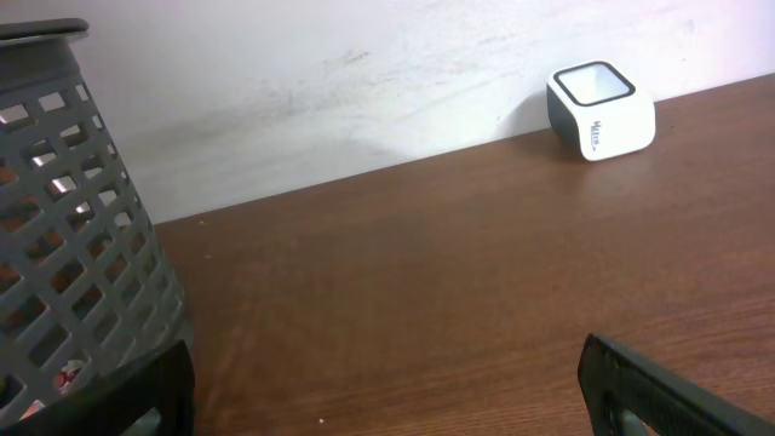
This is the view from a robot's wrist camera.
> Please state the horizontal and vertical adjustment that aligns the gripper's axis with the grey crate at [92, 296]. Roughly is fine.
0.21 metres left and 0.10 metres down.
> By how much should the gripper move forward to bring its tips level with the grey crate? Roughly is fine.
0.15 metres forward.
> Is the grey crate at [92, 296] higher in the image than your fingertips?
Yes.
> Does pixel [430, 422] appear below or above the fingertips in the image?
Below.
